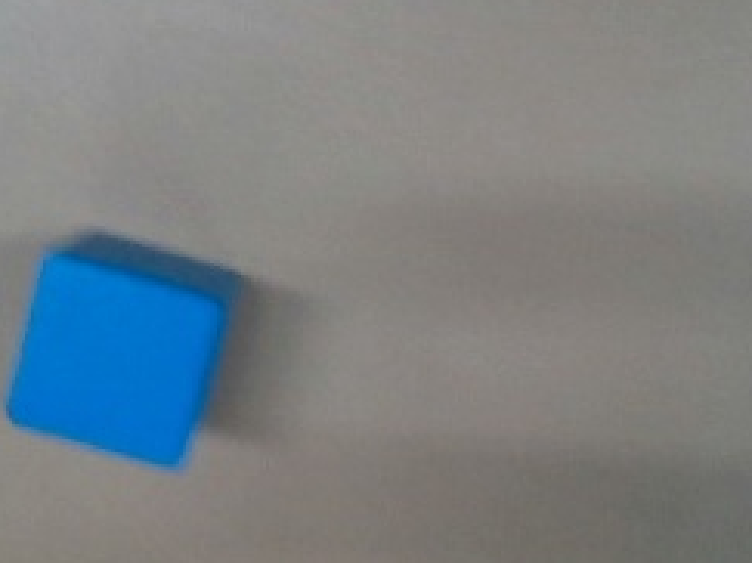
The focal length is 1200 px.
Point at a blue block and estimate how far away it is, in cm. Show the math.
Pixel: (131, 317)
Endpoints: (29, 320), (210, 372)
Size in pixels = √((210 - 29)² + (372 - 320)²) = 188 px
Real size ≈ 5.0 cm
Distance = focal length × real size / size in pixels = 1200 × 5.0 / 188 = 31.9 cm
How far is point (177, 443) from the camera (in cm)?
32.3
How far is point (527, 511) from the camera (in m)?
0.371
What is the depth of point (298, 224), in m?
0.362
